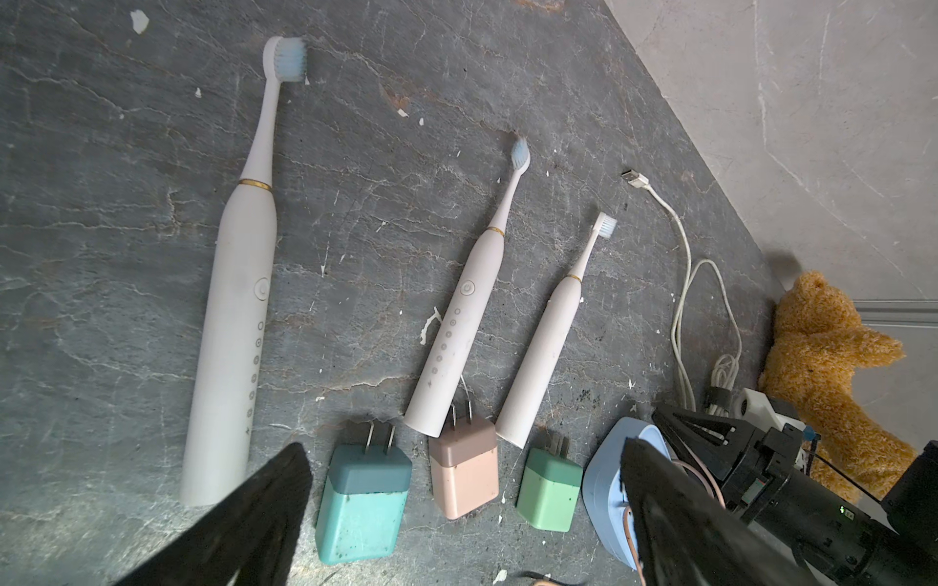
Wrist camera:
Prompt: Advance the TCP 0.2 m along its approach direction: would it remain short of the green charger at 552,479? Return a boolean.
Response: false

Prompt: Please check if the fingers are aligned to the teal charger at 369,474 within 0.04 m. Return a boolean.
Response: false

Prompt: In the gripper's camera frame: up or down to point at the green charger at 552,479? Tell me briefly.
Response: Needs to go down.

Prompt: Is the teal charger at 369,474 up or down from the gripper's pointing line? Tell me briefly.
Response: It's down.

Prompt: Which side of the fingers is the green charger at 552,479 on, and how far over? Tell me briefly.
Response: It's 0.062 m to the right.

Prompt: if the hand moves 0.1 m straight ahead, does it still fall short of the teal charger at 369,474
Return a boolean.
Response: false

